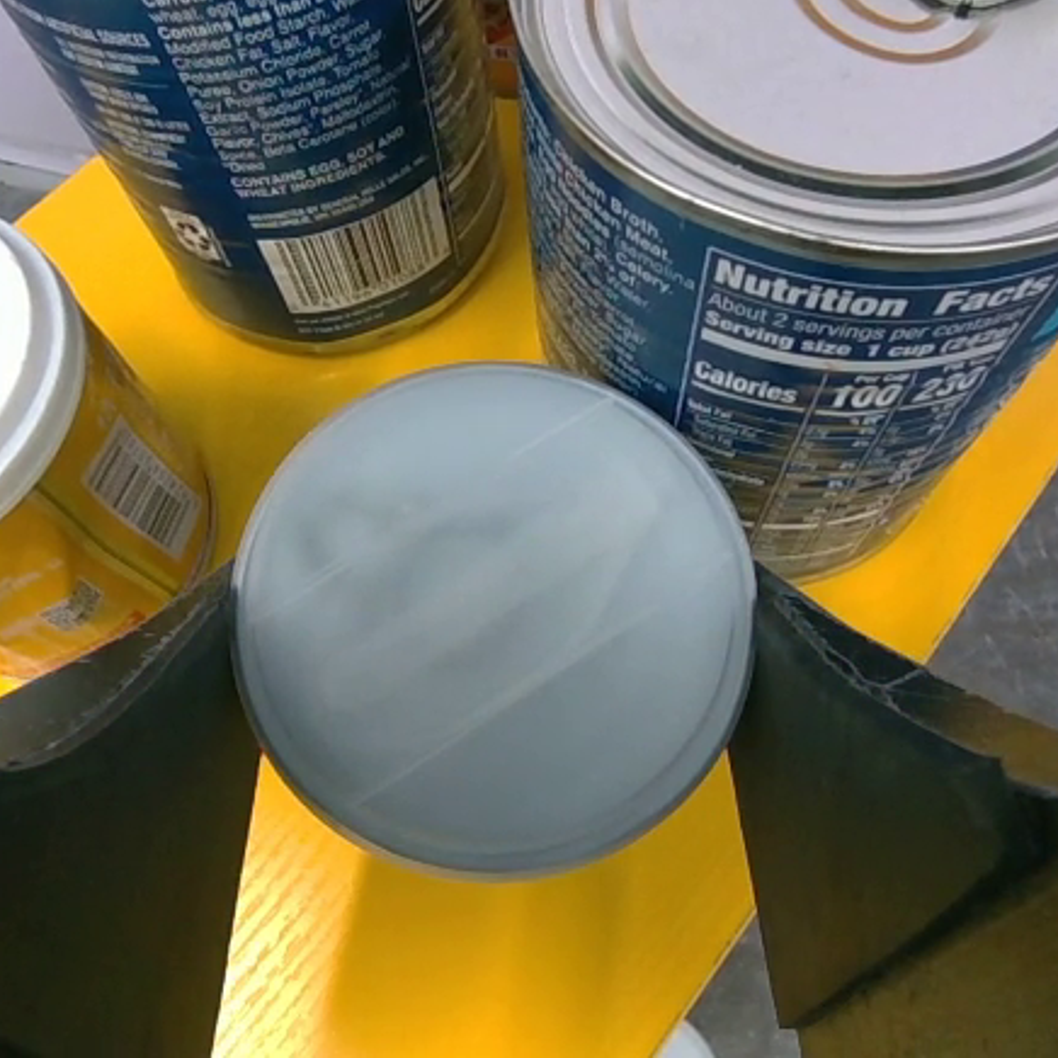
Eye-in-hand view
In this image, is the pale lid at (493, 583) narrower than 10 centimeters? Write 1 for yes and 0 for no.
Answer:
1
